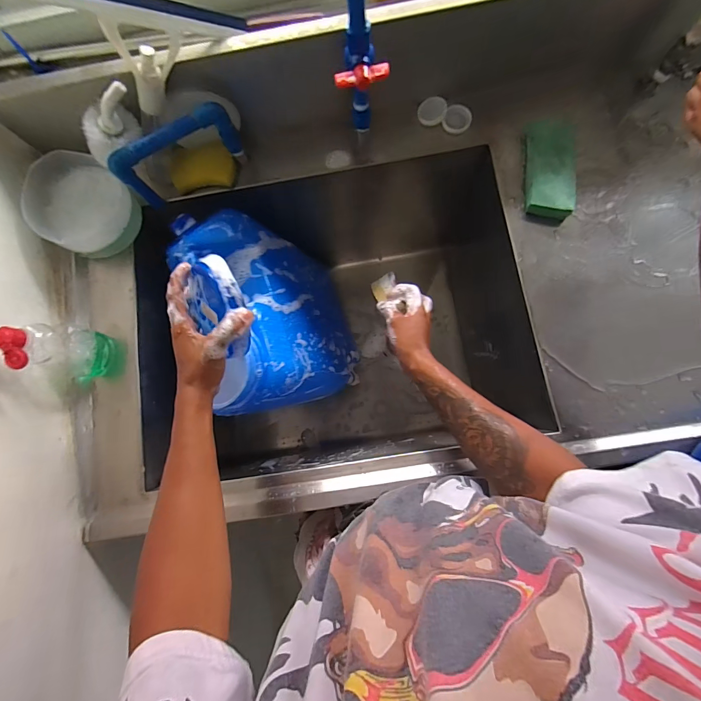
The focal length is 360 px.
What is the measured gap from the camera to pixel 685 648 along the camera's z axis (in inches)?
5.94

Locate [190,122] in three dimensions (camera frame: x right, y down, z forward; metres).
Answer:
(-0.219, -0.314, 0.498)

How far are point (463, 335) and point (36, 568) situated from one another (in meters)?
0.872

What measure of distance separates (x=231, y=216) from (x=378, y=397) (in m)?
0.553

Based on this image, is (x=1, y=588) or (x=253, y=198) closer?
(x=1, y=588)

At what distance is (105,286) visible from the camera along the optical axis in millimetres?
599

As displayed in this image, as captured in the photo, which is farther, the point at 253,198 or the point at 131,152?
the point at 253,198

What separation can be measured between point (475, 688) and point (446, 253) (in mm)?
872

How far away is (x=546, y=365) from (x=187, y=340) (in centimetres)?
48.5

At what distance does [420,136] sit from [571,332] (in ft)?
1.307

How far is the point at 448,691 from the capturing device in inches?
6.79

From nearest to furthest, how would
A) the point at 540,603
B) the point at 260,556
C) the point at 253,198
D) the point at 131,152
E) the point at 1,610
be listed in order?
the point at 540,603
the point at 1,610
the point at 131,152
the point at 253,198
the point at 260,556

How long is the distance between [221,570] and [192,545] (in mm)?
40

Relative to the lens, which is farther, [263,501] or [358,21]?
[263,501]

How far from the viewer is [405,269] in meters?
0.968

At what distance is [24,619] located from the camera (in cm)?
42.2

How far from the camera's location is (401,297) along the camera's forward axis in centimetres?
55.1

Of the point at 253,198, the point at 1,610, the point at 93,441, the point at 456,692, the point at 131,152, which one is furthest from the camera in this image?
the point at 253,198

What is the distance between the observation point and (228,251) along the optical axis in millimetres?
580

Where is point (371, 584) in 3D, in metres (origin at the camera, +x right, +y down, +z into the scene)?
(0.015, 0.169, 0.261)

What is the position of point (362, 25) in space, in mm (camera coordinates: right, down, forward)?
(14, -377, 421)

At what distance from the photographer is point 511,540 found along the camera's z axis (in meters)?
0.257

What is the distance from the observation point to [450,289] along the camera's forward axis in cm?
93.9
